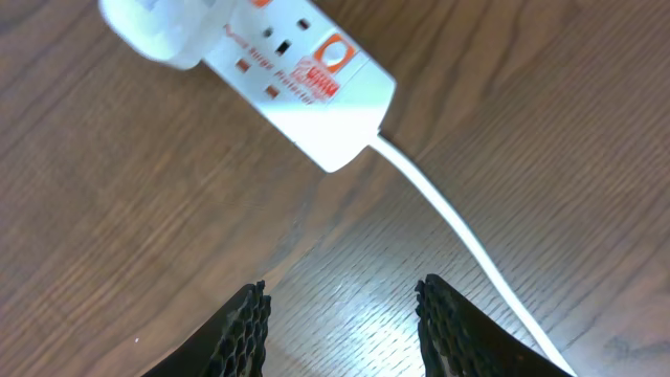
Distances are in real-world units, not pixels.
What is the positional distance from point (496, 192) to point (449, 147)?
0.043 m

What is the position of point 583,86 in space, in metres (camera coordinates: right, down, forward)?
(0.158, -0.063, 0.210)

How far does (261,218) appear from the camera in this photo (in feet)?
0.747

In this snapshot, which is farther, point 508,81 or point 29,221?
point 29,221

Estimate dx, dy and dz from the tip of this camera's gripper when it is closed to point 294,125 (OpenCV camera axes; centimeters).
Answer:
(-2.1, -7.0, 9.9)

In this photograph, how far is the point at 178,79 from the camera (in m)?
0.220

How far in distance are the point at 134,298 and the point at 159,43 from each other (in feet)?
0.576

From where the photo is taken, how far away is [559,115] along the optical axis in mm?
213

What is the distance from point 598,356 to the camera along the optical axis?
0.229 metres

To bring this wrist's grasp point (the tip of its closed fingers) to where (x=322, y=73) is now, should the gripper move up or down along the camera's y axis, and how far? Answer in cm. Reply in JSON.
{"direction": "up", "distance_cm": 9.8}

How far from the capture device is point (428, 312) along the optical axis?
0.263ft

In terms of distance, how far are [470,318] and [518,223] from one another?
0.181 metres

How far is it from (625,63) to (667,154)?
0.209ft

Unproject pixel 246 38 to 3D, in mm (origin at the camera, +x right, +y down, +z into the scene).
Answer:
(-48, -83, 190)

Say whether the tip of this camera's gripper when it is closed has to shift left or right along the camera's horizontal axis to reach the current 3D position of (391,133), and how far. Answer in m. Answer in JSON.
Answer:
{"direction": "right", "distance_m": 0.038}

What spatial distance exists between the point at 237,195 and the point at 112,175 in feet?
0.285

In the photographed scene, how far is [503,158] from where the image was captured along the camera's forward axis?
21.7 centimetres

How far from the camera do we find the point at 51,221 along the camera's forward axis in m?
0.234

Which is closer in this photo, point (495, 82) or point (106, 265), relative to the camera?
point (495, 82)

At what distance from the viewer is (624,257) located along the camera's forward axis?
0.724 feet

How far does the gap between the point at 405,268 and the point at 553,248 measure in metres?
0.098

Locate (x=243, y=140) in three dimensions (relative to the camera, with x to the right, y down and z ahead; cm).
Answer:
(-5.8, -3.0, 22.3)

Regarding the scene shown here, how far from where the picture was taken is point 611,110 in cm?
21.1

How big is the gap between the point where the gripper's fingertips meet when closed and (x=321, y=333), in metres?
0.155
